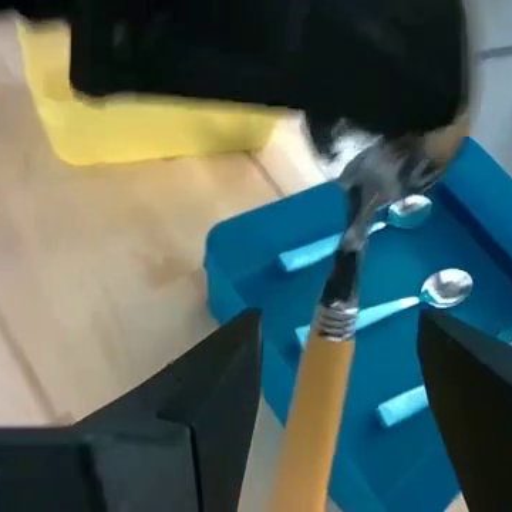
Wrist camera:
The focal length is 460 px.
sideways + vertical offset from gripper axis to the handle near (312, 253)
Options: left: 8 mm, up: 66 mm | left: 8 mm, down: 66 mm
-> left: 8 mm, down: 66 mm
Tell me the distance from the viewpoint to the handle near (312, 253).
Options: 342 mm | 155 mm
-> 342 mm
